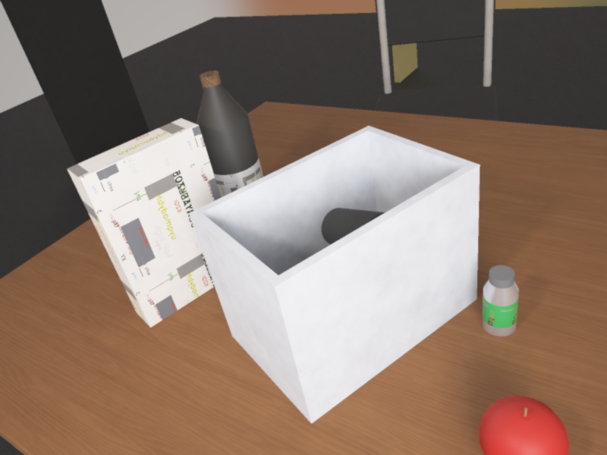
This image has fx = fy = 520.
[request] depth from camera for the box seen at (152,214)
[A] 75 centimeters
[B] 132 centimeters
[reply] A
[request] Estimate depth: the spot at (507,133).
[A] 114 centimeters
[B] 71 centimeters
[reply] A
[request] How far apart are the bottle seen at (500,302) and the box seen at (152,214) in real space, point to point?
[A] 49 centimeters
[B] 21 centimeters
[C] 32 centimeters
[reply] A
[request] does the camera sit more than 50 centimeters from the bottle seen at (500,302)
[A] Yes
[B] No
[reply] A
[request] Which is nearer to us in this shot, the spot at (415,270) or the spot at (140,191)?
[A] the spot at (415,270)
[B] the spot at (140,191)
[reply] A
[request] Estimate the camera's range to the spot at (575,316).
[A] 69 centimeters
[B] 21 centimeters
[C] 31 centimeters
[D] 46 centimeters
[reply] A
